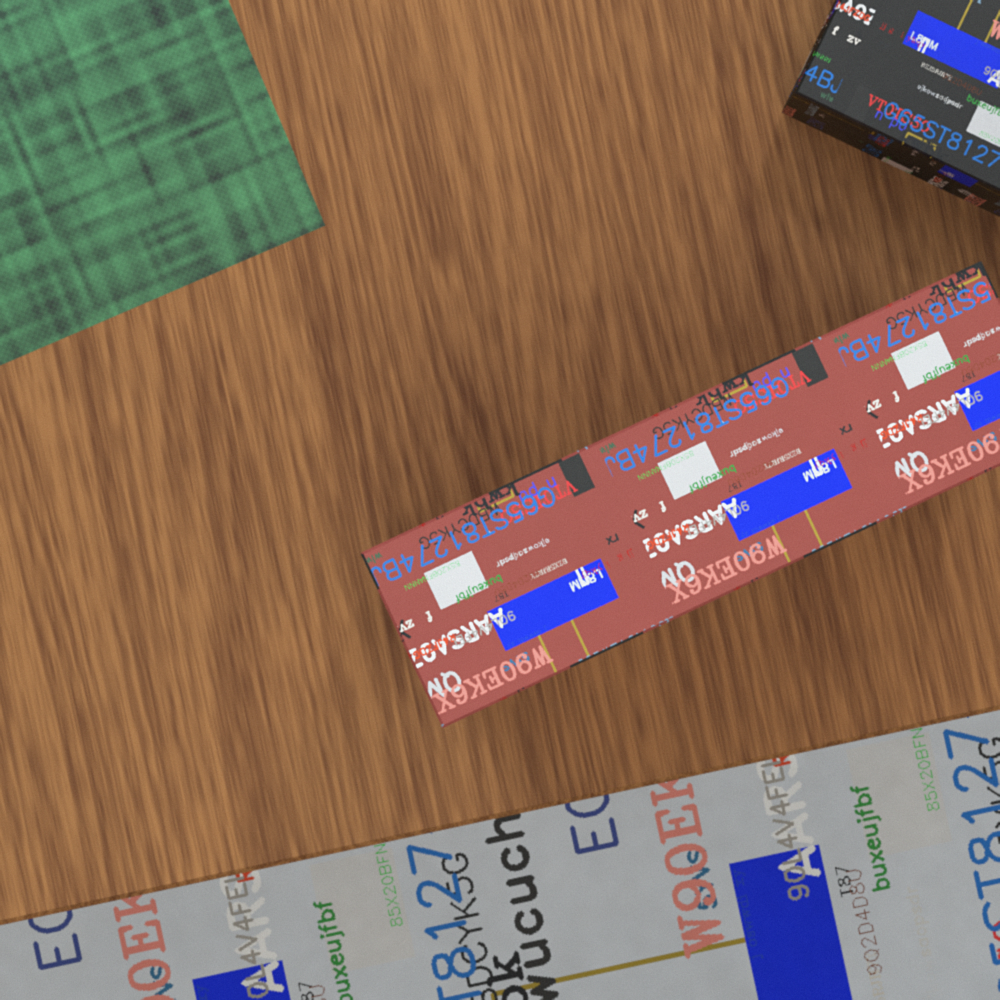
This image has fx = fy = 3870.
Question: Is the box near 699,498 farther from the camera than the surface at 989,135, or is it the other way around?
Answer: surface at 989,135

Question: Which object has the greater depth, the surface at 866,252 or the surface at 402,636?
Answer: surface at 866,252

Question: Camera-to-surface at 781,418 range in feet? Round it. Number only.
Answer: 4

